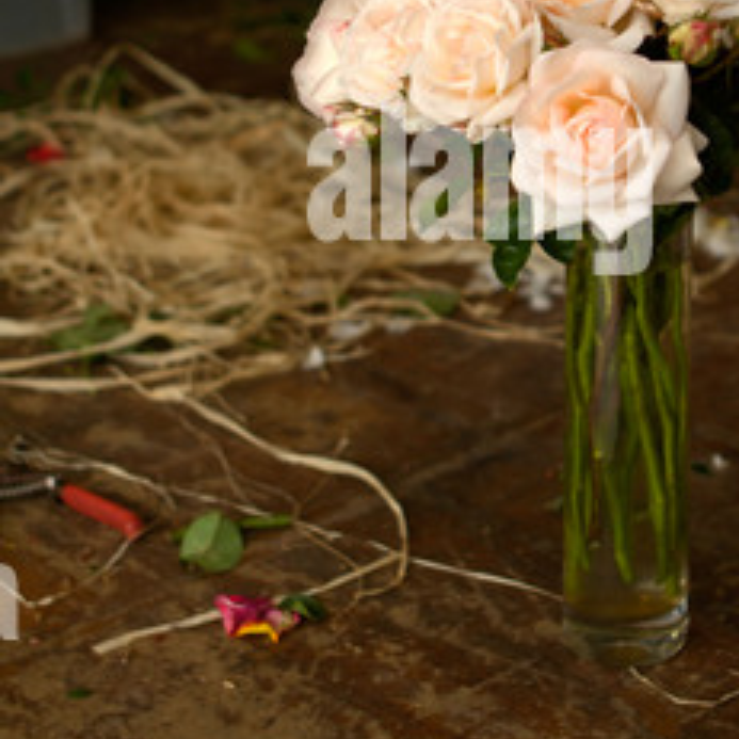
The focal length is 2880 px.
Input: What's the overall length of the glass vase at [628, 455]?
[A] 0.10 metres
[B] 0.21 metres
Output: [B]
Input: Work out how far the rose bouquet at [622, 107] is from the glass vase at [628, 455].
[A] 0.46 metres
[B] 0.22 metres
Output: [B]
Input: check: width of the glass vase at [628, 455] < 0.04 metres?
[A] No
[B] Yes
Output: [A]
